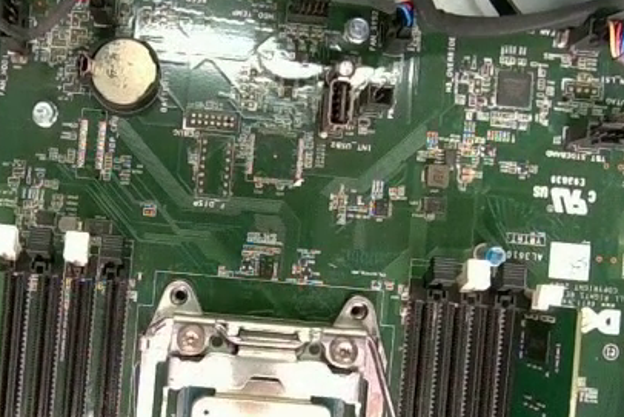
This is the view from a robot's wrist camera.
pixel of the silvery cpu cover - <268, 353>
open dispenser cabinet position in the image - open dispenser cabinet not found
